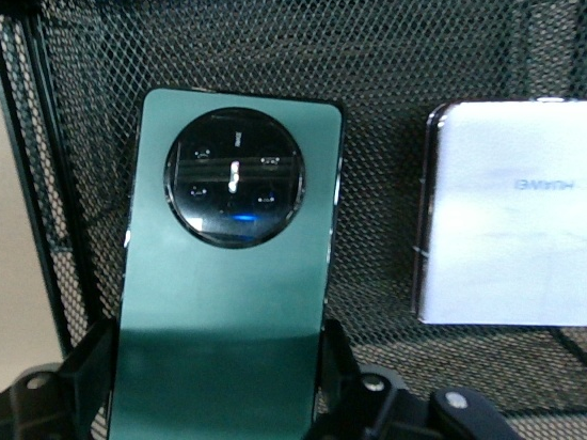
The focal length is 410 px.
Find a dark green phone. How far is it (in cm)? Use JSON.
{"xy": [229, 280], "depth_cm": 13.4}
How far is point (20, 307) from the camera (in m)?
0.311
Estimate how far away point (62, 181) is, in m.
0.151
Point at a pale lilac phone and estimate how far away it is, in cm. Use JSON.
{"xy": [508, 211], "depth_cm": 14.4}
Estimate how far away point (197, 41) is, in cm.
26.6
